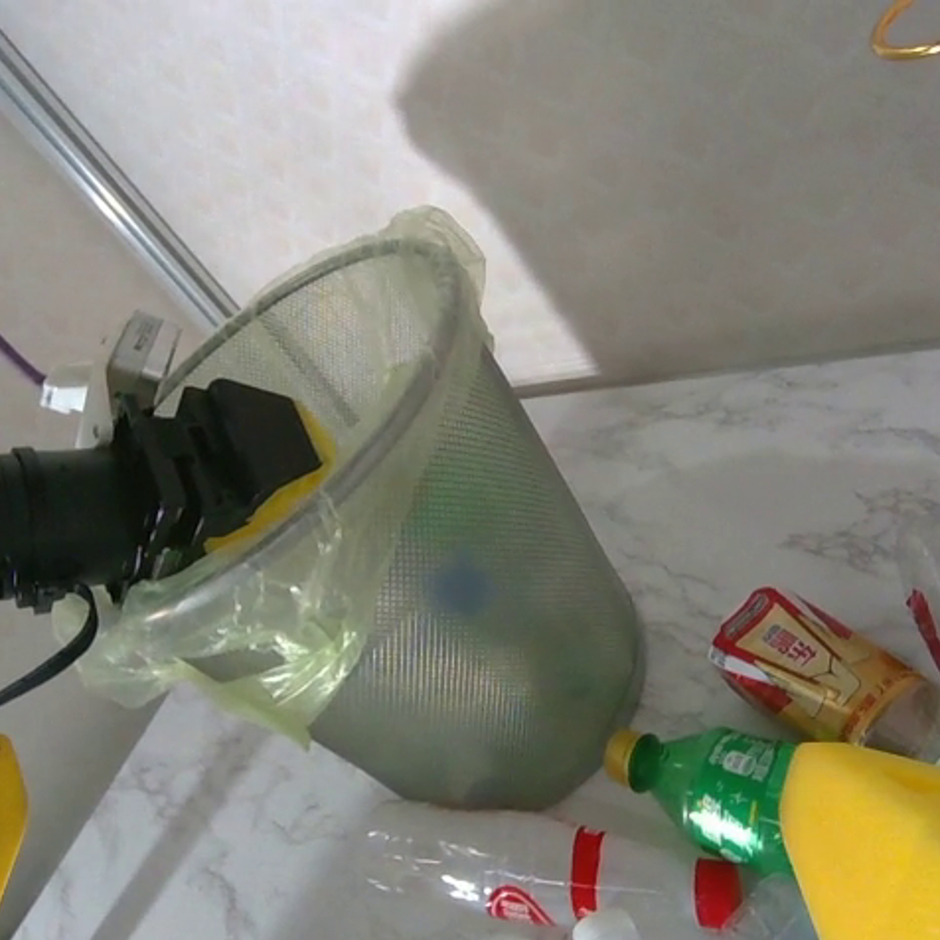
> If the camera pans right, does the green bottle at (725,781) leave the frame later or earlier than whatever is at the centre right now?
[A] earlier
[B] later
[B]
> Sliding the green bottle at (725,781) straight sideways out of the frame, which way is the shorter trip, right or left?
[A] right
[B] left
[A]
